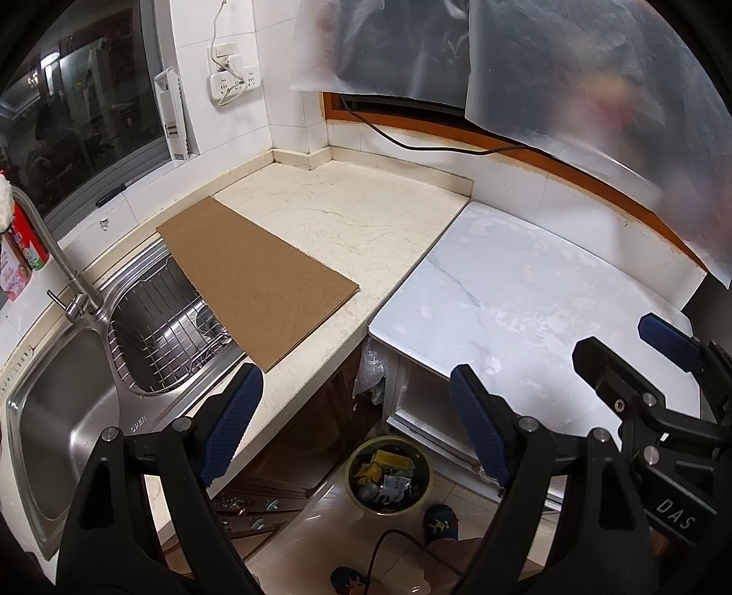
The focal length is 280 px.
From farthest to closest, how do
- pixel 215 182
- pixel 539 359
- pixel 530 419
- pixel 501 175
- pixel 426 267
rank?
pixel 215 182, pixel 501 175, pixel 426 267, pixel 539 359, pixel 530 419

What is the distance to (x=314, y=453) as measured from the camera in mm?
513

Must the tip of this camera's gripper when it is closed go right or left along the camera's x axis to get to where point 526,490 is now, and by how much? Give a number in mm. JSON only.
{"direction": "right", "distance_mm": 40}

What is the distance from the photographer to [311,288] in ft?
1.24

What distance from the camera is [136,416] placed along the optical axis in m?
0.27

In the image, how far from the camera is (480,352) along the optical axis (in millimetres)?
311

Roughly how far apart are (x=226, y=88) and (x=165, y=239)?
1.265 ft

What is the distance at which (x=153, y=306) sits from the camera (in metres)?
0.47

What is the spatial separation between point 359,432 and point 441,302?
52.6 cm

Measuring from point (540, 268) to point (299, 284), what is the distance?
385 millimetres

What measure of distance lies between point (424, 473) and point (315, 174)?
857 mm

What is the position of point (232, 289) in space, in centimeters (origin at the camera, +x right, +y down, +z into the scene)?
(-18.7, -0.1, 38.7)

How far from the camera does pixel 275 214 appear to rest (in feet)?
1.75

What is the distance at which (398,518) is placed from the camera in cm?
72.1

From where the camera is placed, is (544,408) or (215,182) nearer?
(544,408)

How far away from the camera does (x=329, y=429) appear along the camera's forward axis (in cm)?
51.0

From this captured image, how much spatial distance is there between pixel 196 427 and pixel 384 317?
29.6cm

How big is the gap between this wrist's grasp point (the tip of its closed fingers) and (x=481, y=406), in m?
0.06

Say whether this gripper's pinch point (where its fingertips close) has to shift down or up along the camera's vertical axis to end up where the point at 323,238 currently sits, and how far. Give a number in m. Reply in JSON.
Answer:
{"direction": "up", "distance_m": 0.121}

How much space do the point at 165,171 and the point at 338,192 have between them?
17.26 inches

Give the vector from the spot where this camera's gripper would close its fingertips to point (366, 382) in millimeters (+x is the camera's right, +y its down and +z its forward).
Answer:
(11, 113, 302)

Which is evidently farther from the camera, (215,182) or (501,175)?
(215,182)

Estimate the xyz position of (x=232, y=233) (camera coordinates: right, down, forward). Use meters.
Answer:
(-0.238, -0.105, 0.485)

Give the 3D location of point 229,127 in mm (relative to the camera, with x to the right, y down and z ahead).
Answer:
(-336, -418, 587)

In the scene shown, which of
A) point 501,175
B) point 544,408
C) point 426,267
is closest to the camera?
point 544,408

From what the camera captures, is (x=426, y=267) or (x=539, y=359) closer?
(x=539, y=359)

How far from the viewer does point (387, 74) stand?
0.42 metres
